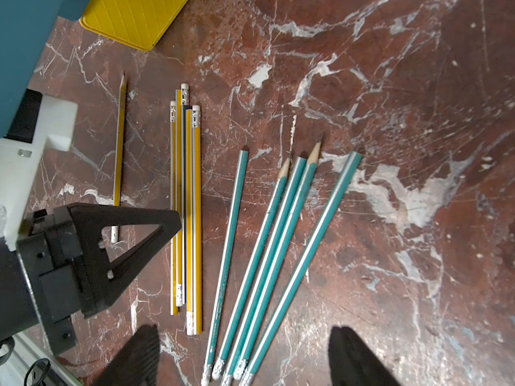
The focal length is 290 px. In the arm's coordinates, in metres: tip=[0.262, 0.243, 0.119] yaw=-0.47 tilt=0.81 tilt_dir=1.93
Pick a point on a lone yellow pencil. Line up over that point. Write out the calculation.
Lone yellow pencil: at (118, 160)
Going straight down, the gripper lands at: (354, 263)
Gap right in the image: about -0.260 m
Gap up in the image: about 0.072 m
Image right, in the arm's axes = (cos(yaw), sin(yaw)) = (cos(-0.47), sin(-0.47)) = (0.892, -0.453)
Image up, in the arm's axes = (-sin(yaw), cos(yaw)) = (0.453, 0.892)
Move = gap right * image right + gap up * image up = -0.260 * (0.892, -0.453) + 0.072 * (0.453, 0.892) = (-0.199, 0.182) m
New position = tip + move = (0.262, 0.243) + (-0.199, 0.182) = (0.063, 0.425) m
Length of the move = sqrt((-0.199)^2 + 0.182^2) = 0.270 m
Lined up already (within 0.02 m)? 0.270 >= 0.02, so no
